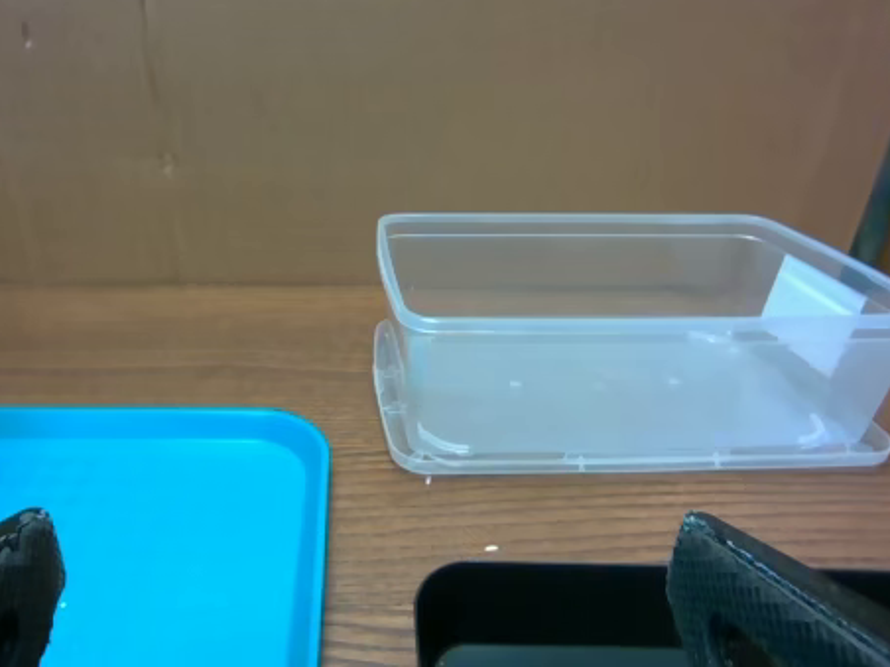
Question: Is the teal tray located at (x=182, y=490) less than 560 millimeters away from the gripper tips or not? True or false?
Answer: true

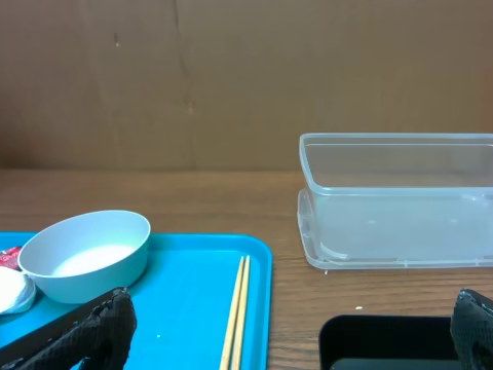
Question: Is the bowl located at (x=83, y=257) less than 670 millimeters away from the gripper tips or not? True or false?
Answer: true

